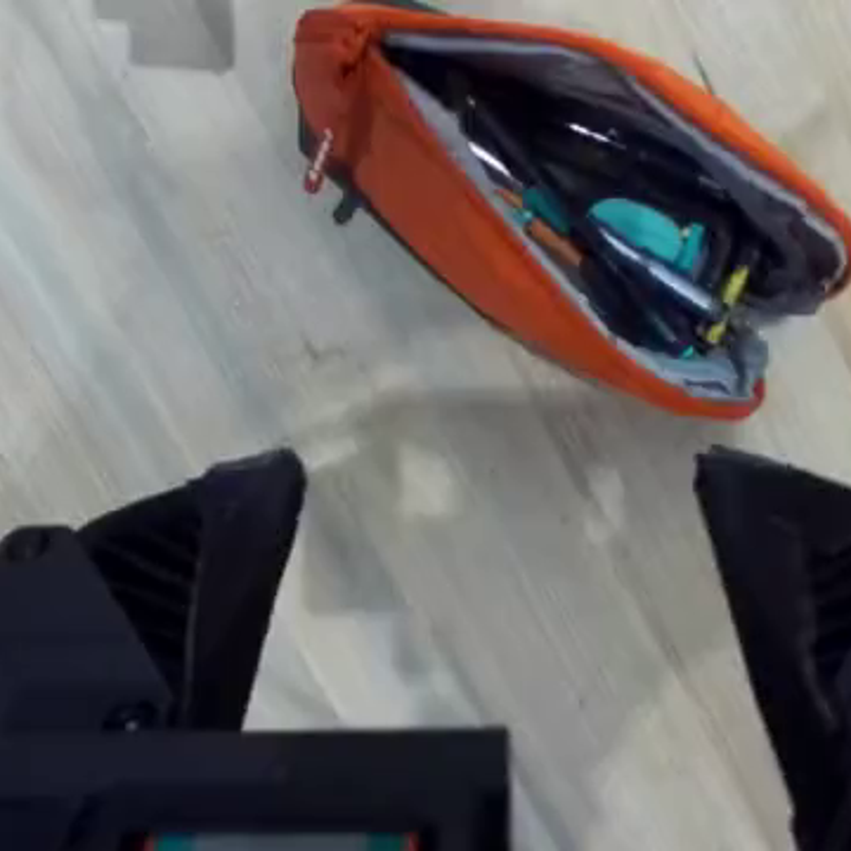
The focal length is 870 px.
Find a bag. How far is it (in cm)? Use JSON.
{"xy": [570, 180], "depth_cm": 35.6}
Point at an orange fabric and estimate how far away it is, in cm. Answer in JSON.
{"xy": [419, 190], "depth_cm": 31.4}
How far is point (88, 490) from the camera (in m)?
0.381
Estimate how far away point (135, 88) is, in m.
0.368
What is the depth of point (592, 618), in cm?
40.1
